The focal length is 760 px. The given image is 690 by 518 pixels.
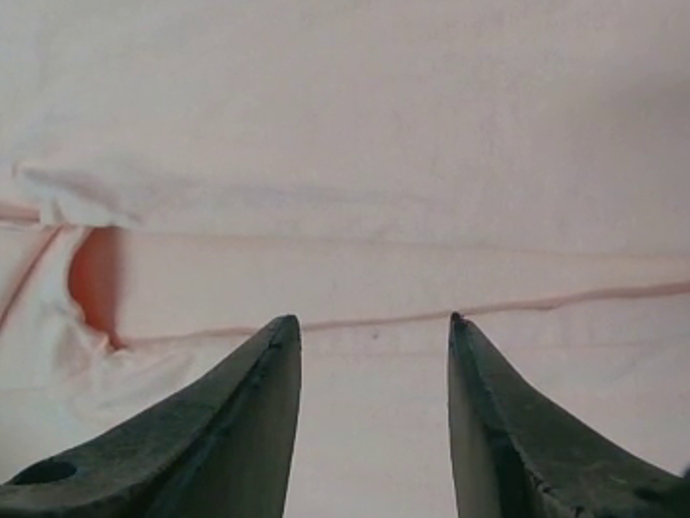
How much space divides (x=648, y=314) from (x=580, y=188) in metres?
0.042

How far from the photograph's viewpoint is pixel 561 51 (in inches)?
8.69

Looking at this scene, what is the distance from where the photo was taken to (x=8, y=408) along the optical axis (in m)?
0.385

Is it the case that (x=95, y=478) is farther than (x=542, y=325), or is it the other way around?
(x=542, y=325)

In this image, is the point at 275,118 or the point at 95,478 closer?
the point at 95,478

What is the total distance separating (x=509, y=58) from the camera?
0.229 m

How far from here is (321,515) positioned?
0.969 ft

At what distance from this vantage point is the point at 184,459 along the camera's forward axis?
0.083 m

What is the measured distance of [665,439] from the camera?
22.2cm

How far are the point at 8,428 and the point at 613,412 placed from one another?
0.297 m

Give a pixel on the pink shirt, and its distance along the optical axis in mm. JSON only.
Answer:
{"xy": [538, 74], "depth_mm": 225}

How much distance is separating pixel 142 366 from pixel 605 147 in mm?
212

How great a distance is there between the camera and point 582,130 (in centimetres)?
22.1

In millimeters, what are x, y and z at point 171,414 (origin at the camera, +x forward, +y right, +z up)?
(99, -22, -20)

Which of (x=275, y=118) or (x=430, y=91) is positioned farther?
(x=275, y=118)

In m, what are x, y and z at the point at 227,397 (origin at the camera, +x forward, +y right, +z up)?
(0.105, -0.016, -0.019)

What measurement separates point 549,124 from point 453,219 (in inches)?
1.73

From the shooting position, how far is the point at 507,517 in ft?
0.236
